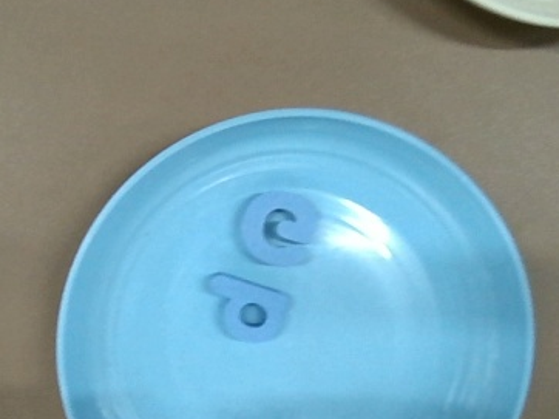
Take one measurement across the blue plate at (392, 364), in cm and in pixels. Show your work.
Real size ≈ 19.7 cm
Edge pixels: (83, 245), (524, 399)
Apparent size = √((524 − 83)² + (399 − 245)²) = 467 px
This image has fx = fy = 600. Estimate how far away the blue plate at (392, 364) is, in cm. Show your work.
Distance from the camera = focal length × real size ÷ apparent size = 600 × 19.7 ÷ 467 = 25.3 cm
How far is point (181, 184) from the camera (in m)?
0.250
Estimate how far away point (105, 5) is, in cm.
25.2
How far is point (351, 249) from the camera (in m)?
0.265
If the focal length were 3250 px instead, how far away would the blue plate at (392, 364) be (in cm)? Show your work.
Distance from the camera = focal length × real size ÷ apparent size = 3250 × 19.7 ÷ 467 = 137.1 cm
